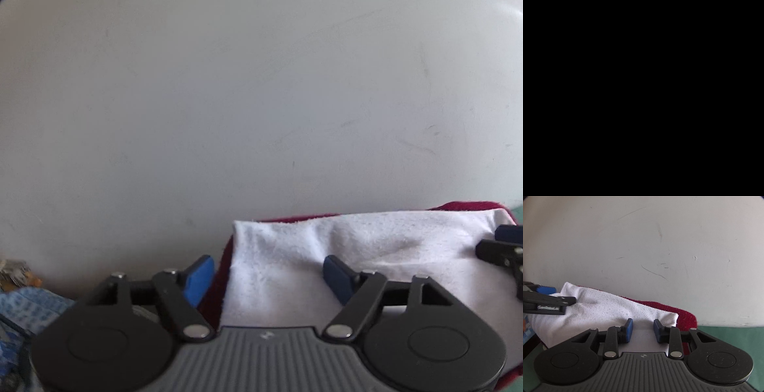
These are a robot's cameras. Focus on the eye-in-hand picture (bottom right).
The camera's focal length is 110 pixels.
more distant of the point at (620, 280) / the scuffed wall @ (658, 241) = point at (620, 280)
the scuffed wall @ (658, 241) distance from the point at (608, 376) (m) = 0.243
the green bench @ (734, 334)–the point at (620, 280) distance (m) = 0.322
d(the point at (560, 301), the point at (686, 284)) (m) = 0.256
